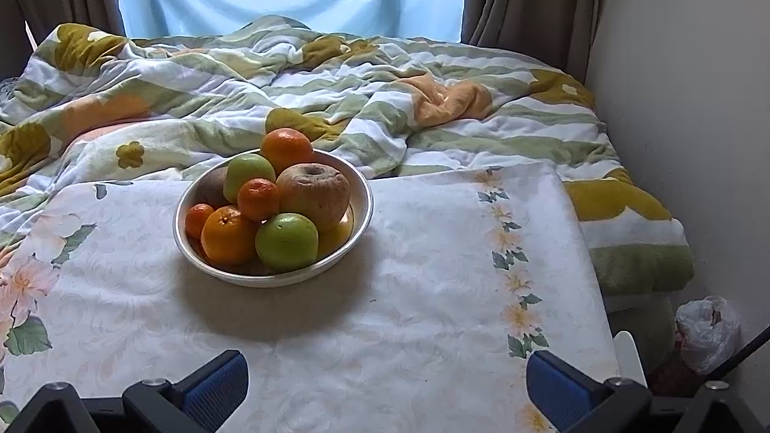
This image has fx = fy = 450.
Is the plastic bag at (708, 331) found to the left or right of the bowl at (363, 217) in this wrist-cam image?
right
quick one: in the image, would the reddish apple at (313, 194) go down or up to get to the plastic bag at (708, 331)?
down
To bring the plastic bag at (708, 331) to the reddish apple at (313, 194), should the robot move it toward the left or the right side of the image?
left
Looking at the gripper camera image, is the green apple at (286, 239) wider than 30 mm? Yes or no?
Yes.
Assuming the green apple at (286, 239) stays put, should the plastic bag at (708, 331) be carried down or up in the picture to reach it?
up
